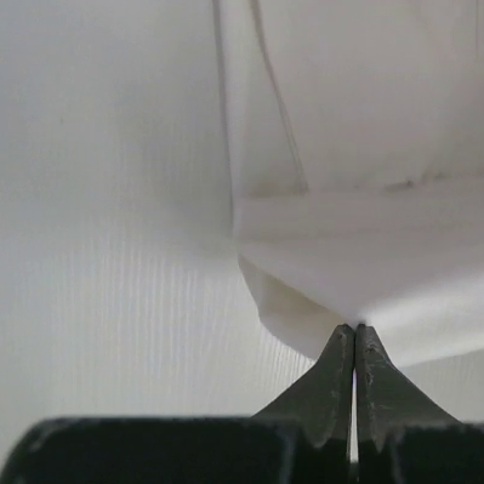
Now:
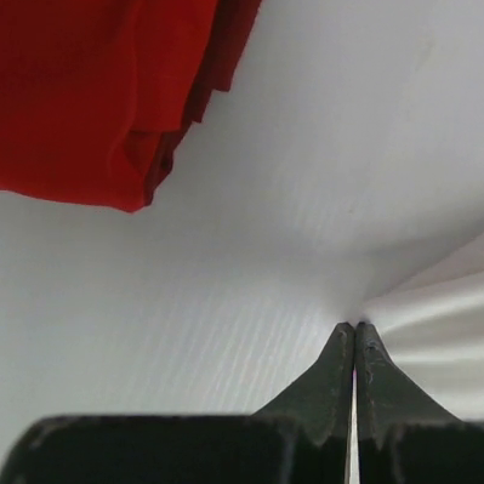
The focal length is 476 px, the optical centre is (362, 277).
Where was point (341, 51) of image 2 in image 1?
out of view
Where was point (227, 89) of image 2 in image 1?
out of view
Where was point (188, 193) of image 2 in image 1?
out of view
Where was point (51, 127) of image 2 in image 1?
out of view
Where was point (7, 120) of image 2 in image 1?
out of view
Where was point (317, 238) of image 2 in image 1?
out of view
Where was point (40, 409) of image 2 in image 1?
out of view
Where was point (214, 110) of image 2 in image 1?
out of view
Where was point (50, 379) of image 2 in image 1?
out of view
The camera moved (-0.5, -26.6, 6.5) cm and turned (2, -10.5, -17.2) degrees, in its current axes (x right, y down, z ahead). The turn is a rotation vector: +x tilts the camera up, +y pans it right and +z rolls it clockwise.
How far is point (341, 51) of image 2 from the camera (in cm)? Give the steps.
Same point in image 1: out of view, so can't triangulate
Depth ≈ 14.4 cm
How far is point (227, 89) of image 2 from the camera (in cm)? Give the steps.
Same point in image 1: out of view, so can't triangulate
Depth ≈ 13.7 cm
